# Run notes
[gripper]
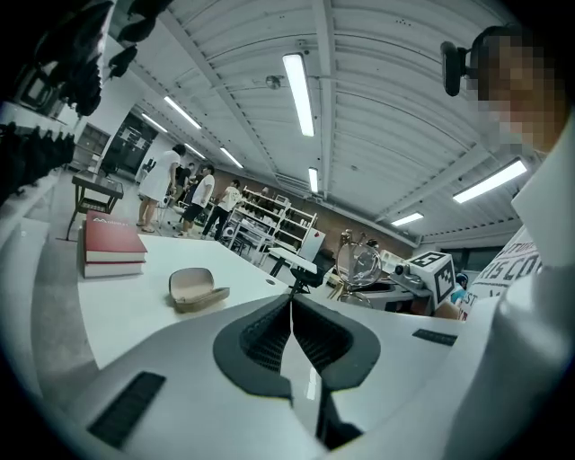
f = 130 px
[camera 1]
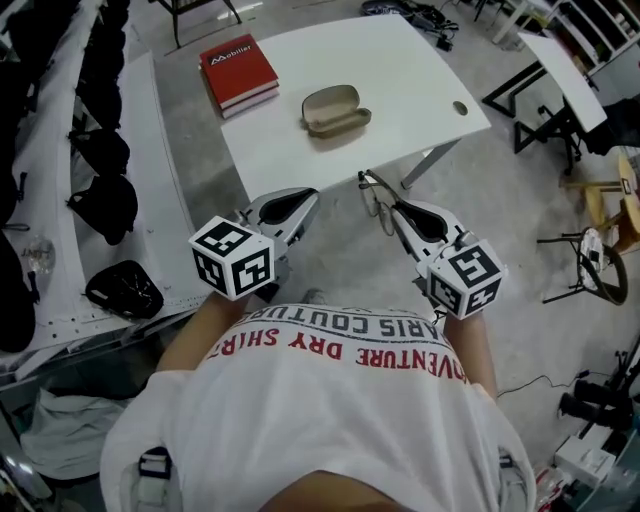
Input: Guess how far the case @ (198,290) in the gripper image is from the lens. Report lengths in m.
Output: 0.36 m
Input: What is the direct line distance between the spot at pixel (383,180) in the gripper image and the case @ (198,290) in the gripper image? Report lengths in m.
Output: 3.39 m
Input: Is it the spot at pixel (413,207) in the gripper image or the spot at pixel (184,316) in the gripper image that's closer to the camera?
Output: The spot at pixel (184,316) in the gripper image
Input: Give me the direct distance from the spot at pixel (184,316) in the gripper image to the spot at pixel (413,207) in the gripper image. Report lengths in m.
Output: 4.13 m
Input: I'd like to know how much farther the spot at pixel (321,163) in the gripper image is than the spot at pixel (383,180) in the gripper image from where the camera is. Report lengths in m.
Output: 0.65 m
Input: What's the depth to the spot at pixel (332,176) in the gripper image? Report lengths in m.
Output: 3.46 m
